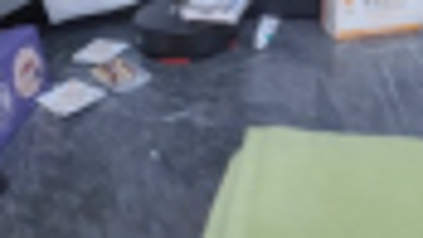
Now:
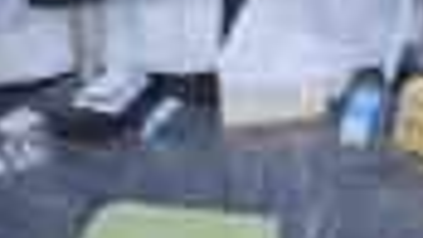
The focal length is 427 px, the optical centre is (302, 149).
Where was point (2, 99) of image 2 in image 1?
[72, 34]
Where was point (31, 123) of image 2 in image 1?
[117, 51]
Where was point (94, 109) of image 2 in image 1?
[209, 19]
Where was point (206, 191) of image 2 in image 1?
[348, 90]
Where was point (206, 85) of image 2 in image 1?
out of view
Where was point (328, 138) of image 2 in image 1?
out of view
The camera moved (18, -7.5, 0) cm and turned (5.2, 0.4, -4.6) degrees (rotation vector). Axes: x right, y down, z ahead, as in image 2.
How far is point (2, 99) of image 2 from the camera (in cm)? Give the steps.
In image 1: (72, 34)
Lens distortion: too large to triangulate
Depth by eye ≈ 67.0 cm
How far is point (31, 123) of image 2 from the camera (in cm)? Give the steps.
In image 1: (117, 51)
Lens distortion: too large to triangulate
Depth by eye ≈ 61.6 cm
